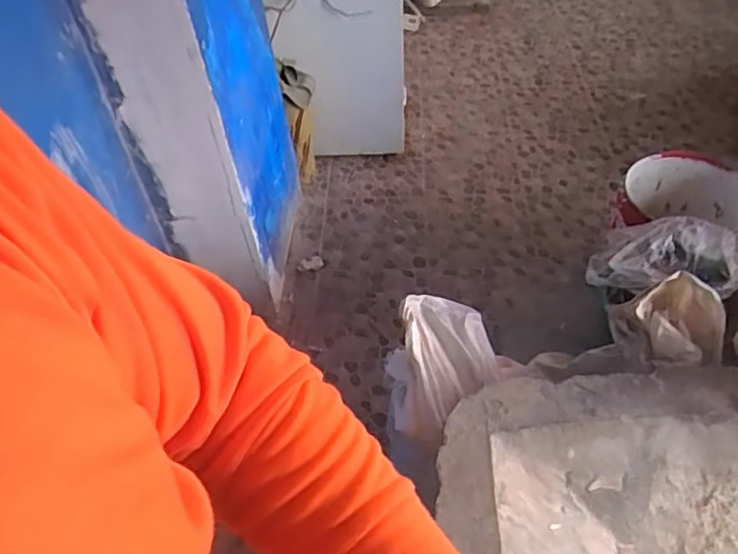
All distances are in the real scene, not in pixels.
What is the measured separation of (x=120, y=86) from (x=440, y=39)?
169.8 cm

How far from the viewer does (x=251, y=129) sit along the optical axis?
1.477m

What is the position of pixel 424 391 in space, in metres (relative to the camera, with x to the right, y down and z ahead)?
(0.102, 0.209, 1.137)

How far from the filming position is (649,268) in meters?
1.178

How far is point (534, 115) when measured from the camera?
2.228 metres

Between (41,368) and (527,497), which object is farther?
(527,497)

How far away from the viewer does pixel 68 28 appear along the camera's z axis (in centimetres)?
107.8

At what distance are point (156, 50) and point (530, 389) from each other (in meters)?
0.895

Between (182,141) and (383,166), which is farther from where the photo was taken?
(383,166)

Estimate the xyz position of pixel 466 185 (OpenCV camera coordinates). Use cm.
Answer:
(31.8, -29.4, 200.9)

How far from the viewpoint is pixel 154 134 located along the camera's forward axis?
1.295 meters

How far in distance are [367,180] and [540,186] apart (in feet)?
1.841

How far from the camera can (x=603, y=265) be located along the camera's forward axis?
123.1 centimetres

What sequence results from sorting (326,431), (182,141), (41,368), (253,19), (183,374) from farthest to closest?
(253,19) → (182,141) → (326,431) → (183,374) → (41,368)

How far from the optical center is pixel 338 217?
6.355 feet

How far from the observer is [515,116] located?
224.6 centimetres

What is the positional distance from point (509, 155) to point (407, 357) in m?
1.169

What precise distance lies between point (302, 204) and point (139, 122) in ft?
2.406

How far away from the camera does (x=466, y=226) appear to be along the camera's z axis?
192.6cm

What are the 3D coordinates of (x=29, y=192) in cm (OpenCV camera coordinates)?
(-11.5, -2.9, 21.2)

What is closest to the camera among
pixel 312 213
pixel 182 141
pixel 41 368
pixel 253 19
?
pixel 41 368

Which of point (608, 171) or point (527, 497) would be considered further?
point (608, 171)

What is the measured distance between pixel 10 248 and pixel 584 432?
92.0cm
